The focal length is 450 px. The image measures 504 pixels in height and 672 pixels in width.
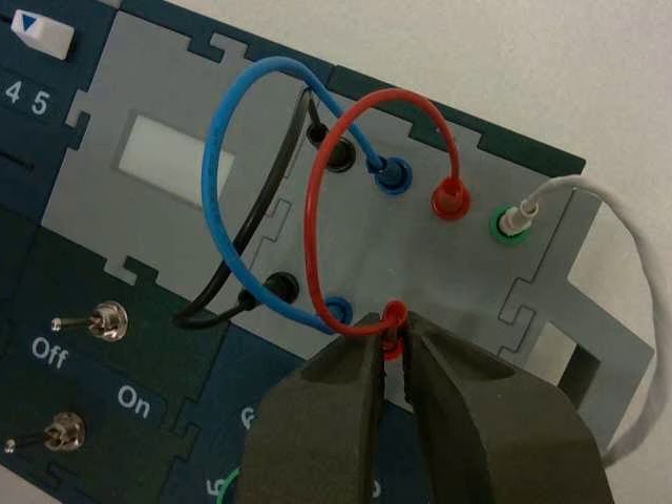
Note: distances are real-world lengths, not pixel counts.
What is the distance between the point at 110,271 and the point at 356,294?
4.22 inches

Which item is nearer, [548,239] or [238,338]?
[548,239]

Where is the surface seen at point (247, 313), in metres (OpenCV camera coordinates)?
(-0.035, 0.025, 0.181)

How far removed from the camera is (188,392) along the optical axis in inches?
7.39

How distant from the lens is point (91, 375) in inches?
7.85

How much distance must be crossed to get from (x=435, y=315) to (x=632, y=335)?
0.068m

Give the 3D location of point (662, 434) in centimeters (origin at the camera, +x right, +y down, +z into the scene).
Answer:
(17.0, 9.5, 21.9)

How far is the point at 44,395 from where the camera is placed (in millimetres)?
206

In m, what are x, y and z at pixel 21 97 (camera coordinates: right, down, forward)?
(-0.138, -0.069, 0.207)

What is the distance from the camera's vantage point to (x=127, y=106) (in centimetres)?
19.4

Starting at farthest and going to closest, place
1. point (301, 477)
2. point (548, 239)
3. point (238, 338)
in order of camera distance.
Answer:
1. point (238, 338)
2. point (548, 239)
3. point (301, 477)

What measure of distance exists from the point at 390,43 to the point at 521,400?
0.228 metres

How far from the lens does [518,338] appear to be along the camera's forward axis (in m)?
0.155

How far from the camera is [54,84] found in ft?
0.665

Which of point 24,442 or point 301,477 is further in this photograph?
point 24,442

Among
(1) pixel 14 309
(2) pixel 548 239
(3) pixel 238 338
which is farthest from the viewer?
(1) pixel 14 309

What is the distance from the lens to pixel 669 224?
218mm

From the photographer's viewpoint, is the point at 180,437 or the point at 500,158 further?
the point at 180,437

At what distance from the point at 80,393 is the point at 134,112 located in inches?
4.86

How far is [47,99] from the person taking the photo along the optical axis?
0.667 ft

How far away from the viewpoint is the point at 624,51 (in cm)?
22.2

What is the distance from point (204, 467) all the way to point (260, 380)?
45 mm

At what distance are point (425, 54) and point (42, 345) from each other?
0.788 ft
